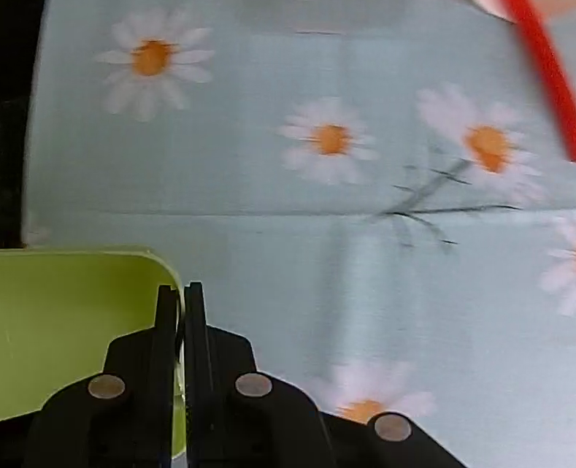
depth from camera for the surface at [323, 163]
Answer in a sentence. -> That's 19.9 cm.
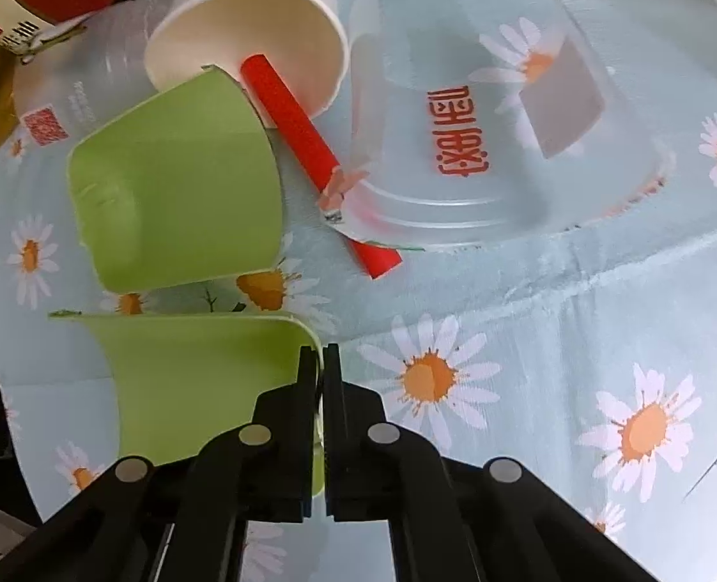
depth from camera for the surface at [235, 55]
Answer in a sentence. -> That's 11.2 cm.
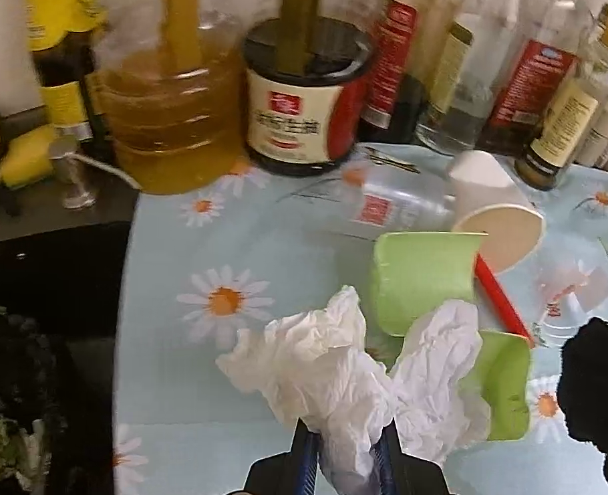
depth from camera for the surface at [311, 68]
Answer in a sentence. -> That's 27.5 cm.
